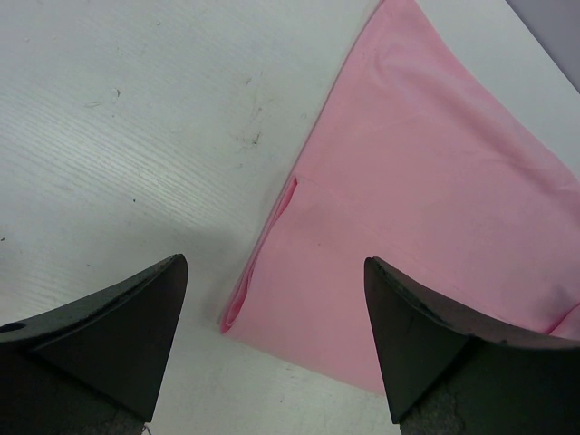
Estimate how far the point at 389,95 lies from the point at 362,161 in the physical scene. Give it in inches. Roughly is fine. Digits only. Answer: 3
What distance separates the point at 549,200 from the point at 482,282, in inches? Roughly is fine. Digits only. Answer: 6
Between the point at 482,282 and the point at 362,161, which is further from where the shot was taken? Answer: point at 482,282
Need depth of the point at 398,247 from the camera. Give it in inches. Roughly is fine. Digits only. Answer: 13
need distance the point at 319,73 to the point at 398,247
Give it in inches. Roughly is fine. Digits only. Answer: 7
How far away does the point at 113,22 sit from the point where this was shot, in inches? Roughly is fine. Digits only. Answer: 9
For this image, determine the depth of the point at 389,95. Give it in inches. Roughly is fine. Digits only. Answer: 12
